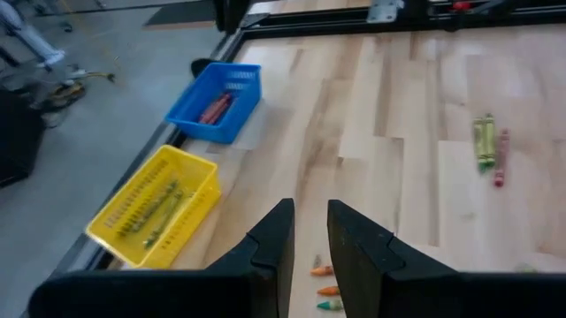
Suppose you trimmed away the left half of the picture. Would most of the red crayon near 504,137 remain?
yes
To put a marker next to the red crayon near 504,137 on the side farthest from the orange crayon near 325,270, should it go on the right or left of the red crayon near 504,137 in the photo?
right
